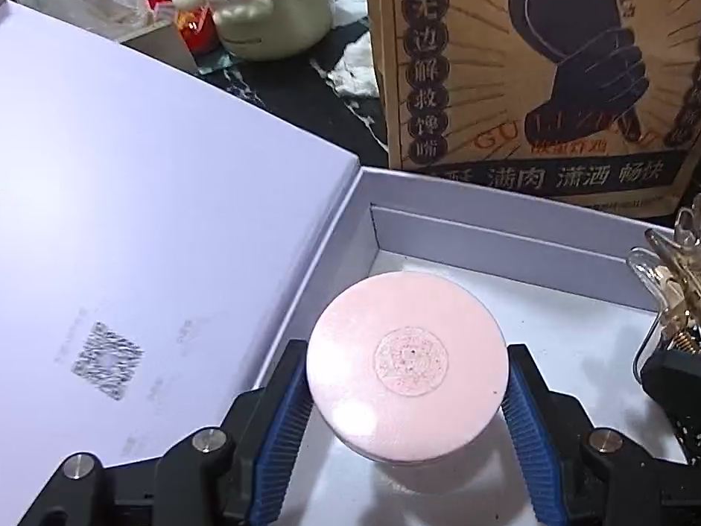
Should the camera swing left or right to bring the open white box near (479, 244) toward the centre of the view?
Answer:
right
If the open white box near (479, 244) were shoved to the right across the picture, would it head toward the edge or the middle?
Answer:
the edge
